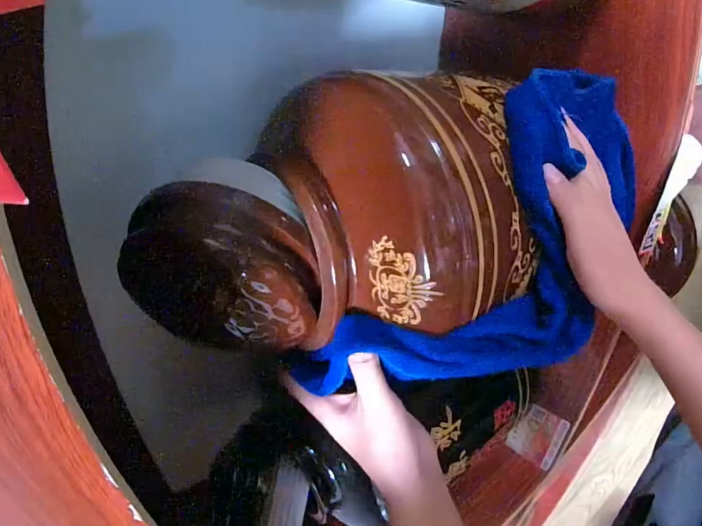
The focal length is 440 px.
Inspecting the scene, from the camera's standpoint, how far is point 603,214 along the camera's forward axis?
9.50 inches

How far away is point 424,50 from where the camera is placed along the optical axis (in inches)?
18.46

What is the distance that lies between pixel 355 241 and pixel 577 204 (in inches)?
5.29

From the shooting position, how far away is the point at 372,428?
257 millimetres

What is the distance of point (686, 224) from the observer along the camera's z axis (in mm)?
489

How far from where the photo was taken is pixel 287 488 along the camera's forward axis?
344 millimetres

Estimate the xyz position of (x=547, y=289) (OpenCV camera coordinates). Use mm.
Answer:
(128, 18, 269)

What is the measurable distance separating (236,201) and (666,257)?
0.592m

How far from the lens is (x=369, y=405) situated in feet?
0.853

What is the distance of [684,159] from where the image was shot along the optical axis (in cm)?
29.7

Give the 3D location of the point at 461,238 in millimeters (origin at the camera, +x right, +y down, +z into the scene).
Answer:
(59, -13, 228)

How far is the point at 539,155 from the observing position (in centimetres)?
24.4

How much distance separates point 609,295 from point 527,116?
126mm

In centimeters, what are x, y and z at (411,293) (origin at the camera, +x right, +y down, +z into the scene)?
(3.2, 1.6, 23.3)

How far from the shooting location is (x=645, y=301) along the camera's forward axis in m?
0.228
